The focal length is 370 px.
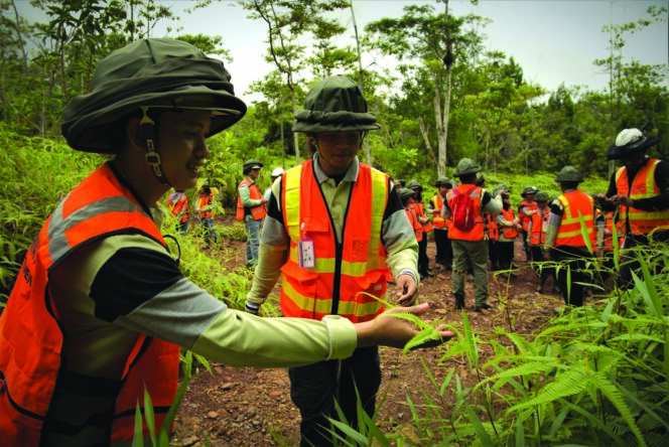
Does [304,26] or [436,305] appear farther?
[304,26]

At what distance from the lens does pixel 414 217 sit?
28.7 feet

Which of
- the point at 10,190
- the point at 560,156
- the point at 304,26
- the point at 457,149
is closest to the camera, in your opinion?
the point at 10,190

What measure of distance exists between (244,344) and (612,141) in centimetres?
2655

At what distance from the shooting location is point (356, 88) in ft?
7.45

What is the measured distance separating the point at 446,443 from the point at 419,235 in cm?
811

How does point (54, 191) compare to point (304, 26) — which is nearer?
point (54, 191)

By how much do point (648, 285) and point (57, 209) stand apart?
69.2 inches

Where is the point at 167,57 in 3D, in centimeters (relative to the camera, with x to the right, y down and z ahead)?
(-52, -52, 114)

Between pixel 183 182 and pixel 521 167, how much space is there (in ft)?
99.2

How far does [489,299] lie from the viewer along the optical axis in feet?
22.3

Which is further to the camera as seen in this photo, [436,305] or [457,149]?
[457,149]

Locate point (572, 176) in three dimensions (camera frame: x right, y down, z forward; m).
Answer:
(3.75, -0.74, 5.74)

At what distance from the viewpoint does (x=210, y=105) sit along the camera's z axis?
3.94 ft

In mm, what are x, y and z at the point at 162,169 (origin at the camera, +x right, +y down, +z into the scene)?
(-581, -182, 1235)

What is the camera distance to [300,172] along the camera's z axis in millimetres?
2398

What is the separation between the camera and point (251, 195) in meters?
9.38

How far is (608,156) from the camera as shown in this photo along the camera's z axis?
14.7 feet

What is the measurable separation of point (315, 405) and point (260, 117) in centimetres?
2058

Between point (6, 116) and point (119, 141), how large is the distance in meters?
7.07

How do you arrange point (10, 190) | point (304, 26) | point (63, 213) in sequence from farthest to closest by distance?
point (304, 26), point (10, 190), point (63, 213)

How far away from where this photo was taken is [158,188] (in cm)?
131

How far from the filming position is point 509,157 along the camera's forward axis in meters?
28.1
